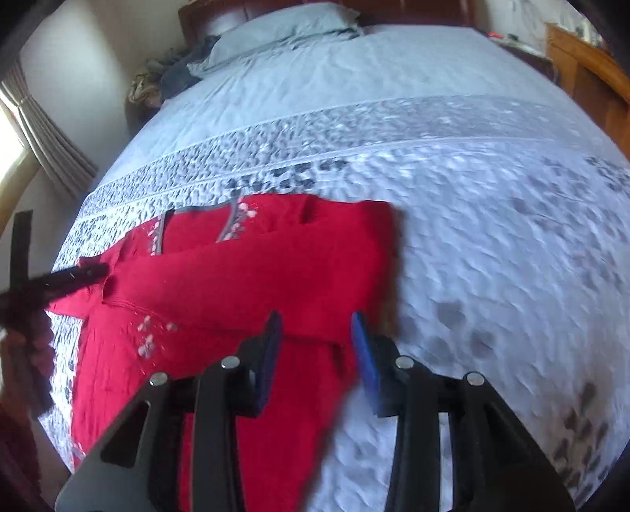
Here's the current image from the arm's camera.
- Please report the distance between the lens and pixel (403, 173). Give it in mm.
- 261 mm
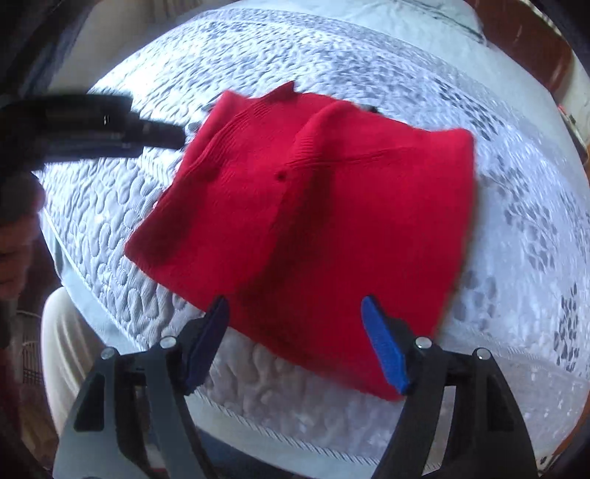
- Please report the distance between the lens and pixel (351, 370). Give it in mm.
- 147 mm
